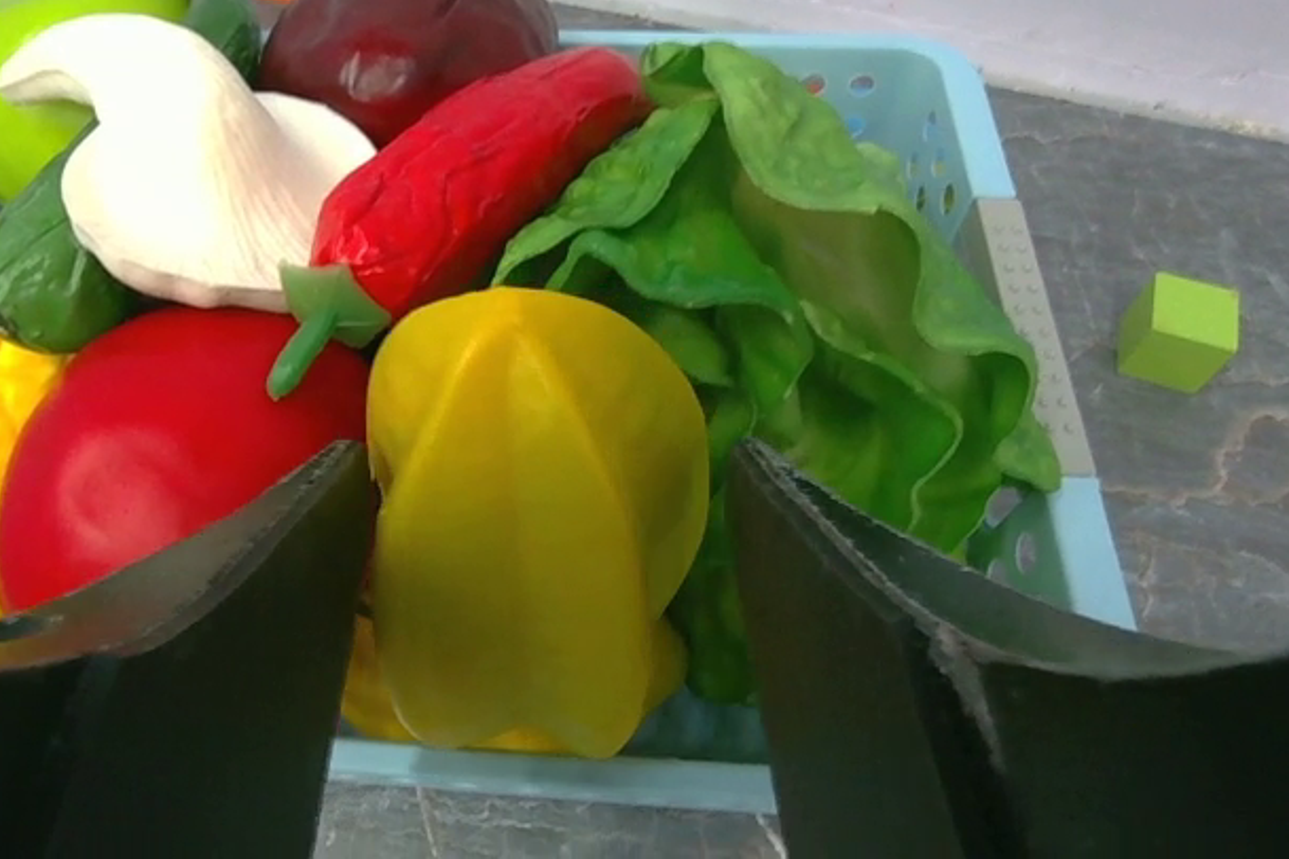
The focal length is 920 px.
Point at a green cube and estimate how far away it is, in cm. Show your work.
Pixel: (1179, 324)
Edge pixels: (1167, 385), (1192, 280)
Apparent size = sqrt((1192 - 1167)**2 + (385 - 280)**2) = 108 px
Real size ~ 3.4 cm
Depth = focal length * real size / apparent size = 920 * 3.4 / 108 = 29.0 cm
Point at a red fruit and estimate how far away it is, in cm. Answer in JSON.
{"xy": [159, 441], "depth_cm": 15.2}
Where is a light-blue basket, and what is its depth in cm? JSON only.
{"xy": [900, 85], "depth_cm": 27.3}
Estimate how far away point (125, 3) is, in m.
0.231
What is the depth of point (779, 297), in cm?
15.9
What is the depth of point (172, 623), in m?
0.076
